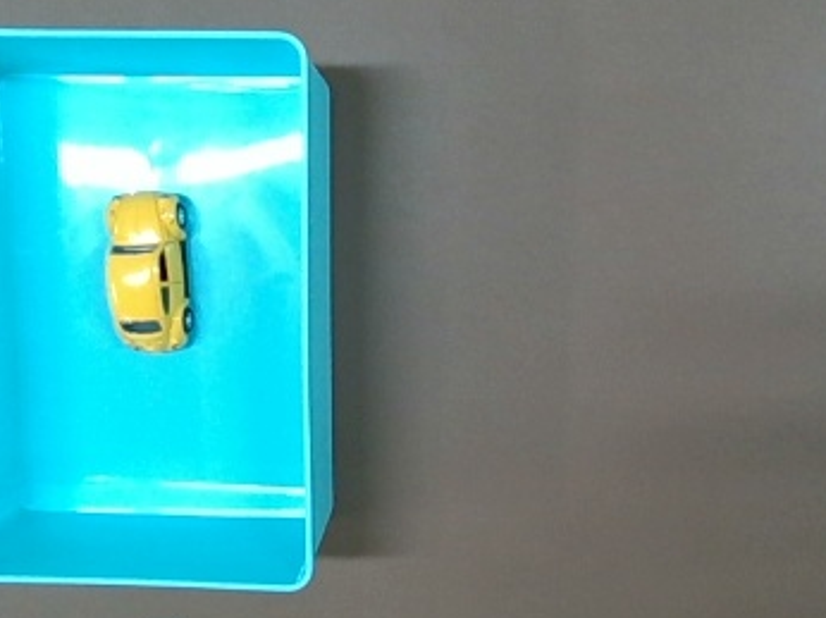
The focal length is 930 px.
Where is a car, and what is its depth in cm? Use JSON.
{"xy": [151, 270], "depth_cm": 58.6}
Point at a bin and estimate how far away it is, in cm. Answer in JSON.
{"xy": [318, 304], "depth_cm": 57.0}
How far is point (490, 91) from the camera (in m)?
0.604
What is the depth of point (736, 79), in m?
0.602
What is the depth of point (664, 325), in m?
0.624
